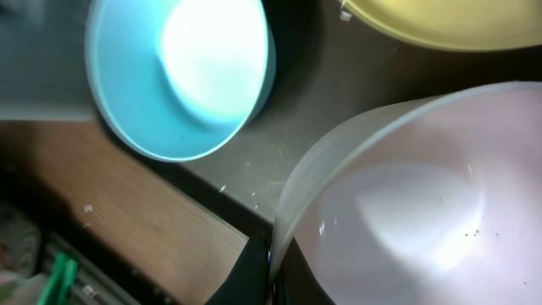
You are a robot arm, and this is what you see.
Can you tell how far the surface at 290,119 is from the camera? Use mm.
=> Roughly 183mm.
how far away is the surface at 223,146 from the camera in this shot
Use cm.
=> Maybe 20.4cm.
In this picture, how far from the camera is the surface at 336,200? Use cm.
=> 12.5cm from the camera.
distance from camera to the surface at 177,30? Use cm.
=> Somewhere near 19.9cm.
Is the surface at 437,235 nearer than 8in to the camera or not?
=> Yes
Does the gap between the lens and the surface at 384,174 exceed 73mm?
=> Yes
